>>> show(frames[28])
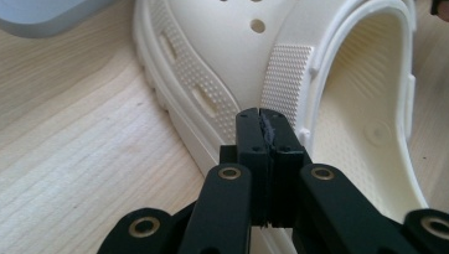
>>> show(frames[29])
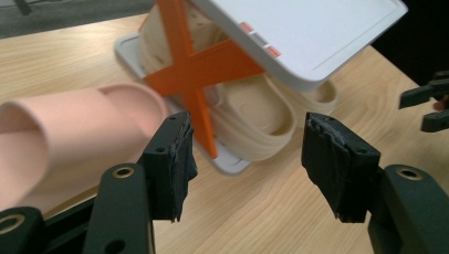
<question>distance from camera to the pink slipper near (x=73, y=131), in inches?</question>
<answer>Roughly 8 inches.</answer>
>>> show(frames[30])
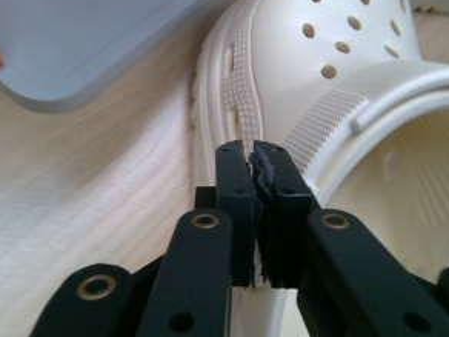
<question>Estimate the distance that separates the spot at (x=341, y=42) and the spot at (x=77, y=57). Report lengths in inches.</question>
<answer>~5 inches</answer>
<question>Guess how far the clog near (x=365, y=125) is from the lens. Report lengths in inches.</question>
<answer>It's about 4 inches away.</answer>
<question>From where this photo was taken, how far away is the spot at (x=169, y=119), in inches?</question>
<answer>It's 7 inches away.</answer>
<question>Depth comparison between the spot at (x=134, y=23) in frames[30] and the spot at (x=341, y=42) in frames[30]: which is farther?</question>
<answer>I think the spot at (x=134, y=23) in frames[30].</answer>
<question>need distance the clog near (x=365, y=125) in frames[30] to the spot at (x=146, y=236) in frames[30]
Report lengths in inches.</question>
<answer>4 inches or so.</answer>
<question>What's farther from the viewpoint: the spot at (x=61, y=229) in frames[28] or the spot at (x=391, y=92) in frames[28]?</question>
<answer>The spot at (x=391, y=92) in frames[28] is deeper.</answer>
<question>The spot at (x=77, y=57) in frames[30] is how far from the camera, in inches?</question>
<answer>6 inches.</answer>
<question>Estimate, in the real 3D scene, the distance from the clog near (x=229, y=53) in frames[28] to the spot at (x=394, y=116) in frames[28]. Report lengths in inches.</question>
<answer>Roughly 5 inches.</answer>
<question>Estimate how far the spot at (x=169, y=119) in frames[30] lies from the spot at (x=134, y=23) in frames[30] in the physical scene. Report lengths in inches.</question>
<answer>roughly 2 inches</answer>
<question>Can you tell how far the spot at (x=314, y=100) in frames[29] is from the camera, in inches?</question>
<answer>It's roughly 12 inches from the lens.</answer>
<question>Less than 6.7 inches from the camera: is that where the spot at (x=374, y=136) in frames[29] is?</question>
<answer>no</answer>
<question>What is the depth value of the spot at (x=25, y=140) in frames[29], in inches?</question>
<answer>It's about 10 inches away.</answer>
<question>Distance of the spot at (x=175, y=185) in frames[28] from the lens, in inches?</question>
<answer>The depth is 6 inches.</answer>
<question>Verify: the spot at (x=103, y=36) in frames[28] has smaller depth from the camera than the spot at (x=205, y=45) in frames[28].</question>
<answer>no</answer>
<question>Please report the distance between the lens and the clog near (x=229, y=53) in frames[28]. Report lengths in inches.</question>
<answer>It's about 5 inches away.</answer>
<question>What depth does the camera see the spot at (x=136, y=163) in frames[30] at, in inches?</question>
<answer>Around 6 inches.</answer>
